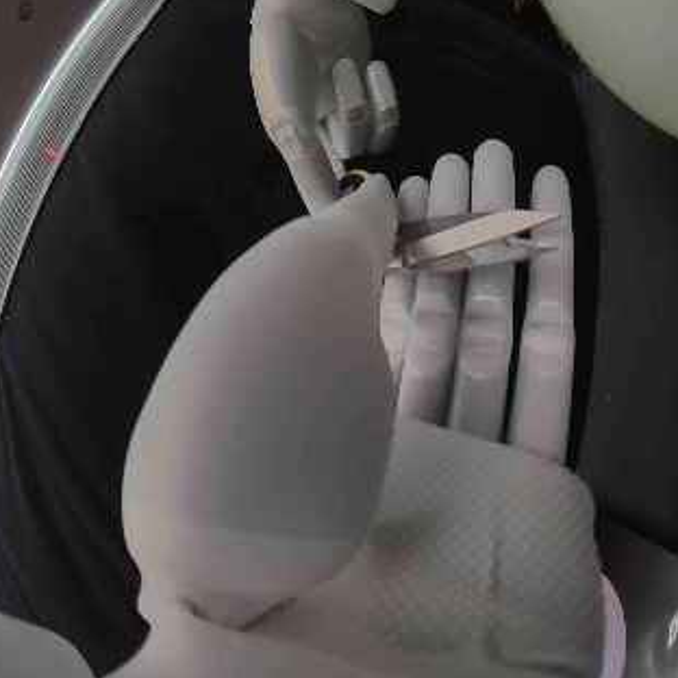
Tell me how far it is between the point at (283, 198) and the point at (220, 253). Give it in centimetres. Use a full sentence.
Measured point to point, the point at (283, 198) and the point at (220, 253) are 16.6 centimetres apart.
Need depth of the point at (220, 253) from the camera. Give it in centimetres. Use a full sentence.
The point at (220, 253) has a depth from the camera of 59.2 centimetres.
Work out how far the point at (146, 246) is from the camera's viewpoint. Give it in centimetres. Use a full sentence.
Along the camera's viewing axis, the point at (146, 246) is 62.7 centimetres out.
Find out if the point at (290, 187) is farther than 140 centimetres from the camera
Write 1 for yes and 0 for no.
0
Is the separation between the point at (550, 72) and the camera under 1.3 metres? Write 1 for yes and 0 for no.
1
